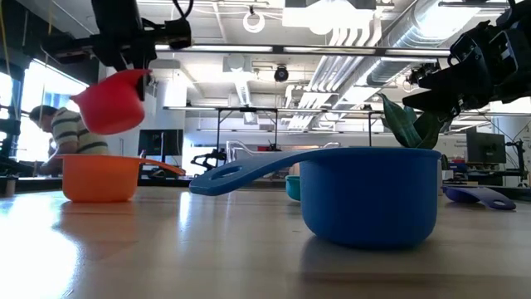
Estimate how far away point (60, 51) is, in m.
0.354
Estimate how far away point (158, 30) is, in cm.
37.3
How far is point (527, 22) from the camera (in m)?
0.377
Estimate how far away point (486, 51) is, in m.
0.379
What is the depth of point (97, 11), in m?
0.353
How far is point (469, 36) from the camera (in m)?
0.387
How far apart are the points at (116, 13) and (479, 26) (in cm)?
49.4
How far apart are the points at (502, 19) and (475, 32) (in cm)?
3.0
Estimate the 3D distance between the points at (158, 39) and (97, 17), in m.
0.076
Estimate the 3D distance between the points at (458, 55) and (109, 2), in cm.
50.9
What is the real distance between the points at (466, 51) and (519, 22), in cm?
7.2
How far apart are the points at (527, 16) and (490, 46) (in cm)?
9.9
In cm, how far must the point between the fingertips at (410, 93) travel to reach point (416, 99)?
3.7
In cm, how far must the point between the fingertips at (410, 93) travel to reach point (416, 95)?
3.9
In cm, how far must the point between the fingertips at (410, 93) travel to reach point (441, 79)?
4.7
